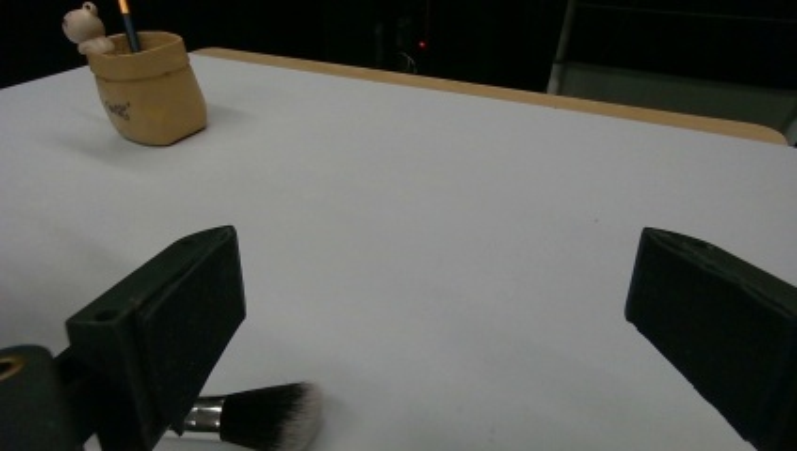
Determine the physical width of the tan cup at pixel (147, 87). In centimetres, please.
7.5 centimetres
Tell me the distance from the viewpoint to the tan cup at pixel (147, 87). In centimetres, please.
32.1 centimetres
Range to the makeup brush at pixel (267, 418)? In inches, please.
5.9 inches
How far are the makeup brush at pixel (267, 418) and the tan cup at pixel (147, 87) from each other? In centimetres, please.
29.0 centimetres
